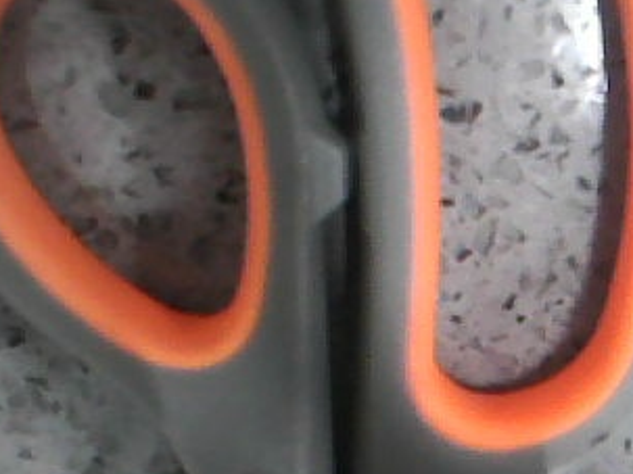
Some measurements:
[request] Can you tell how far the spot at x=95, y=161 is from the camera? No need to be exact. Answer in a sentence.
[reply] Seen from the camera, the spot at x=95, y=161 lies at a depth of 11 cm.
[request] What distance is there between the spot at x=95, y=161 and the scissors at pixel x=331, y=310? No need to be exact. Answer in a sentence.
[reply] In the real scene, the spot at x=95, y=161 and the scissors at pixel x=331, y=310 are separated by 3 cm, point to point.
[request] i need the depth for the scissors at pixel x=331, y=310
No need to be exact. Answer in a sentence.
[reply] The scissors at pixel x=331, y=310 are at a depth of 10 cm.
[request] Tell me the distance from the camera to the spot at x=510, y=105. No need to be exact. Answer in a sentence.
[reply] The spot at x=510, y=105 has a depth from the camera of 11 cm.
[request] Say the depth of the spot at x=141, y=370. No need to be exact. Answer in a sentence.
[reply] In camera coordinates, the spot at x=141, y=370 has a depth of 10 cm.
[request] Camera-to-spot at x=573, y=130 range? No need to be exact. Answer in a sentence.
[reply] The depth of the spot at x=573, y=130 is 11 cm.
